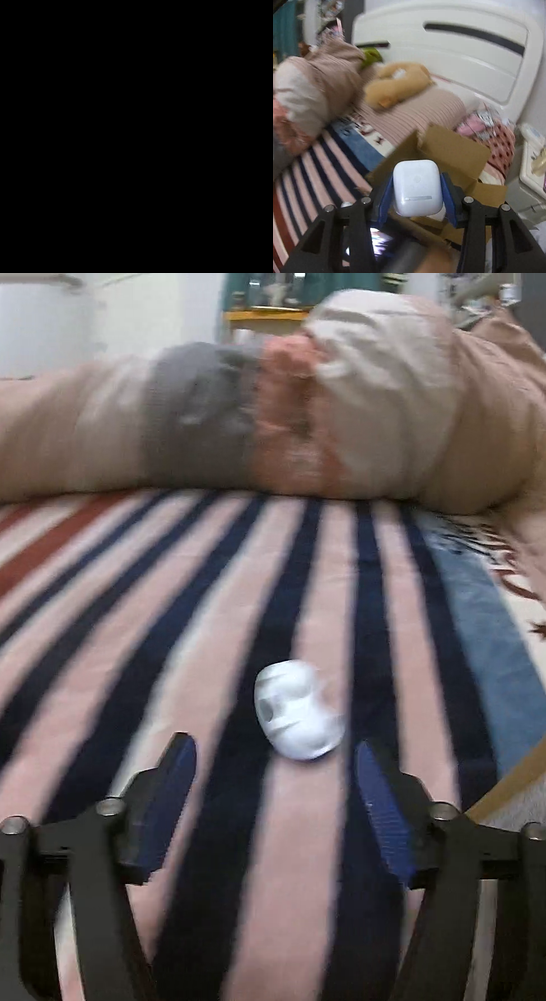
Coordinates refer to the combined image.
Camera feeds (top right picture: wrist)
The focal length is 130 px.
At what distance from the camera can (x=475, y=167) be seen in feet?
0.761

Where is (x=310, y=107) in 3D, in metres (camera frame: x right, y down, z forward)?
(-0.357, -0.106, 0.353)

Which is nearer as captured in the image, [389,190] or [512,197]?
[389,190]

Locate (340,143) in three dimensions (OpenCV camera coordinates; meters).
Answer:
(-0.273, 0.028, 0.458)

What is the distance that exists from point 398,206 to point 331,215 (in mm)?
57

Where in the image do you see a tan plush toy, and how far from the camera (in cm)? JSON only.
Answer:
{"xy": [396, 84], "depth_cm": 45.3}

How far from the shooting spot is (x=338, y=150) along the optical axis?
438 millimetres

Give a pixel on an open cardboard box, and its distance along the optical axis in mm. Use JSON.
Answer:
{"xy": [451, 151], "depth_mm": 253}

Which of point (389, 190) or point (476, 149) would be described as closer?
point (389, 190)

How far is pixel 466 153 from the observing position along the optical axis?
23.9 cm

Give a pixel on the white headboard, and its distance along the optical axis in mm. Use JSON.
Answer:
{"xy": [460, 52], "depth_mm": 502}

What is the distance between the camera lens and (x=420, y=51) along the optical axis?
63.8 centimetres

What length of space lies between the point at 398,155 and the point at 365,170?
0.209 metres

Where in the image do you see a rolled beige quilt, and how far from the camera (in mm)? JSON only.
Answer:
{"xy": [319, 84], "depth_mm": 354}

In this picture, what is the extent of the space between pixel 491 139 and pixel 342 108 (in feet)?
2.205

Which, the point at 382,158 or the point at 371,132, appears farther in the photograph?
the point at 371,132

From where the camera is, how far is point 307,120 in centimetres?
37.0

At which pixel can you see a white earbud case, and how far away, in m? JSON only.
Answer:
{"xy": [417, 187], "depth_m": 0.100}

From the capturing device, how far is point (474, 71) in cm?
51.0

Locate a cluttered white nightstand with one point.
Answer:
(543, 174)

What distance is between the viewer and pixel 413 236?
156 mm

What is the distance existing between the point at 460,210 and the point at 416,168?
5.5 centimetres

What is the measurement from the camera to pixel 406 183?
104 millimetres
